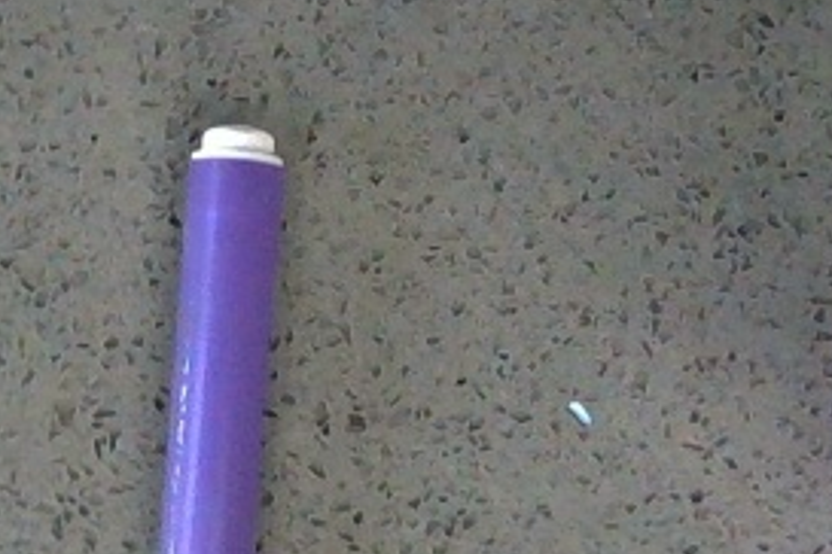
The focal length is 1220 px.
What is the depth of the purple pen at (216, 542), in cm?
20.8
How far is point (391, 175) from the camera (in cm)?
21.6
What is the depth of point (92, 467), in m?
0.21
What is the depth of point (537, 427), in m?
0.22
